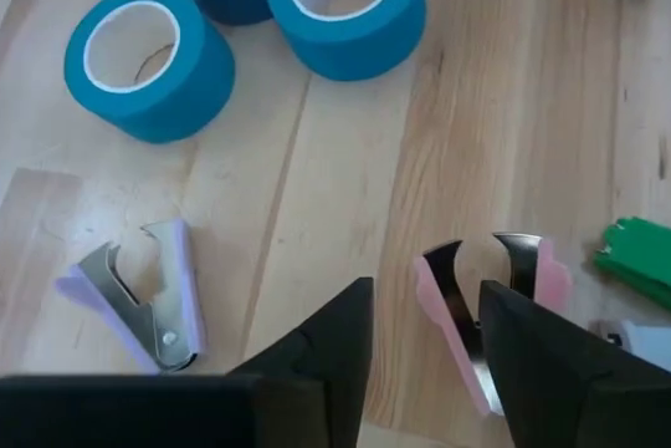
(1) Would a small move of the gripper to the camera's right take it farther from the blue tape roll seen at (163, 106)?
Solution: Yes
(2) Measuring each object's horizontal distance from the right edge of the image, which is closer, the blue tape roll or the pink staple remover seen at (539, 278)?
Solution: The pink staple remover
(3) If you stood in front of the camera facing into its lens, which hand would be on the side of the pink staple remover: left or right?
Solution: Left
